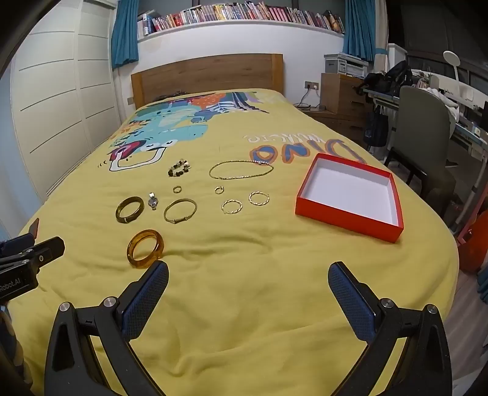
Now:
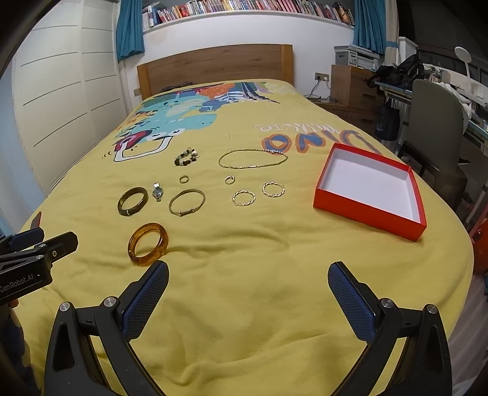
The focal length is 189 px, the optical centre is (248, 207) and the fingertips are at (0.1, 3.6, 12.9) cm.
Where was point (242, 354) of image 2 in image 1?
[231, 344]
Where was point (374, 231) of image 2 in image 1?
[352, 235]
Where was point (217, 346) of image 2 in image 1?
[209, 337]
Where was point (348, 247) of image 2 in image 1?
[327, 250]
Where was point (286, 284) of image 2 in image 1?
[269, 282]
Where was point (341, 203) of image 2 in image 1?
[321, 210]
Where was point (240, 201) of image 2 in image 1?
[228, 209]
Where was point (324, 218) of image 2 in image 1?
[305, 223]
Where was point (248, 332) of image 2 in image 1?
[236, 324]
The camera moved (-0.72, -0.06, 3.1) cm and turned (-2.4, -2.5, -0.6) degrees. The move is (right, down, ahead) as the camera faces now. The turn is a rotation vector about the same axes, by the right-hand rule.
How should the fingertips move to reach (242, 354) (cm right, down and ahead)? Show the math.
In image 1: (231, 344)
Lens distortion: too large to triangulate
Depth by eye ≈ 14.0 cm
Right of the camera ≈ -0.6 cm
Down from the camera ≈ 14.0 cm
Offset = (right, down, depth) - fingertips = (-0.6, 14.0, 14.0) - (0.1, 3.6, 12.9) = (-0.7, 10.4, 1.1) cm
Between the fingers? no
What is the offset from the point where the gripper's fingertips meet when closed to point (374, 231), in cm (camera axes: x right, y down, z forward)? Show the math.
In image 1: (352, 235)
Lens distortion: too large to triangulate
Depth by eye ≈ 24.3 cm
Right of the camera ≈ 19.5 cm
Down from the camera ≈ 3.7 cm
Offset = (right, down, depth) - fingertips = (19.5, 3.7, 24.3) - (0.1, 3.6, 12.9) = (19.4, 0.1, 11.4) cm
Between the fingers? no
